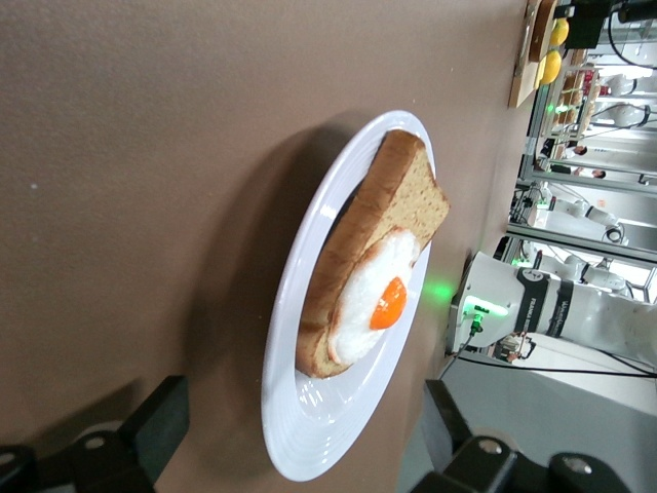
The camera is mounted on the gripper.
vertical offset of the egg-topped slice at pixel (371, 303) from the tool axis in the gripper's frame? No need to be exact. The up/down offset of the egg-topped slice at pixel (371, 303) from the tool axis, in the tool frame, is 3 cm up.
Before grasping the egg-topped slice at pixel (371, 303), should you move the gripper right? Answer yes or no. yes
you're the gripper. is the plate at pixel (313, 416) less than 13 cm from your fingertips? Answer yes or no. yes
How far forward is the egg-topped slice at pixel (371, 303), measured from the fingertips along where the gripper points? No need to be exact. The egg-topped slice at pixel (371, 303) is 6 cm ahead.
